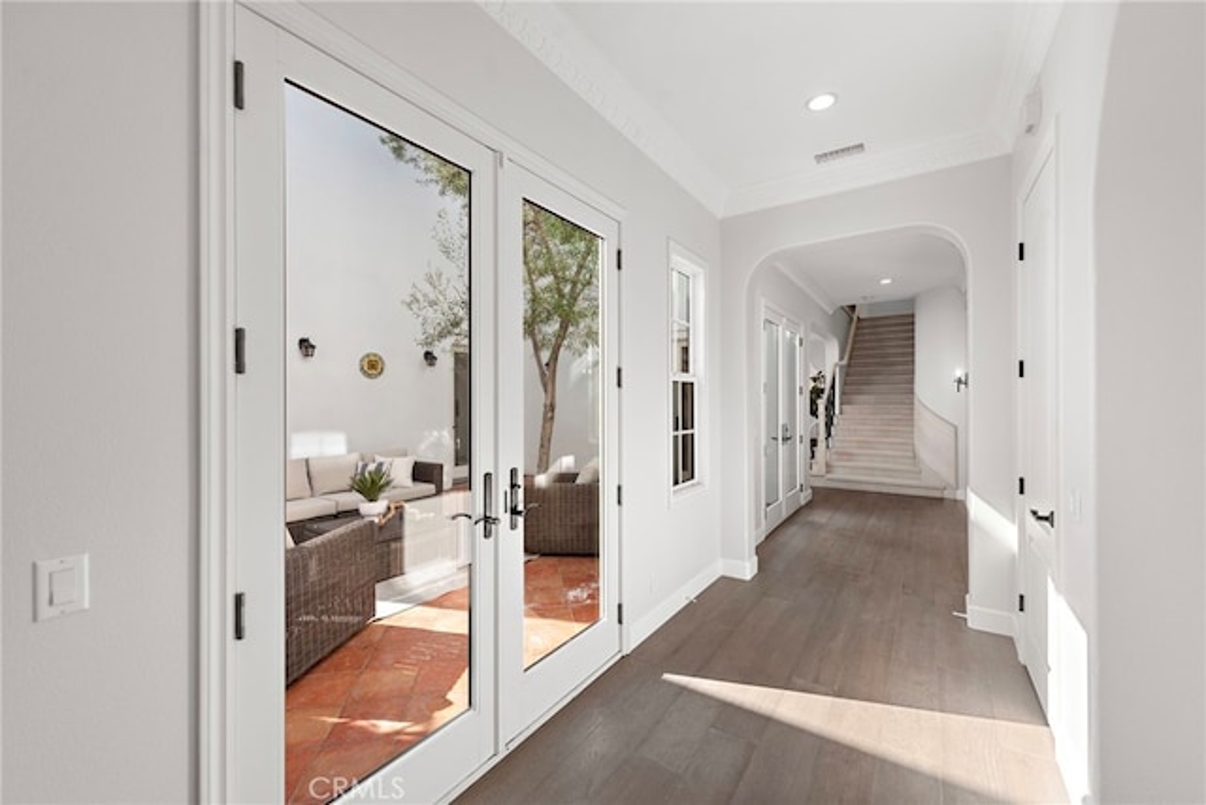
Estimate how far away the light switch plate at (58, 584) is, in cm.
105.6
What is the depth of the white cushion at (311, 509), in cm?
154.4
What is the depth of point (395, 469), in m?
1.83
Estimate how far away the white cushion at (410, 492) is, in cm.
186.0
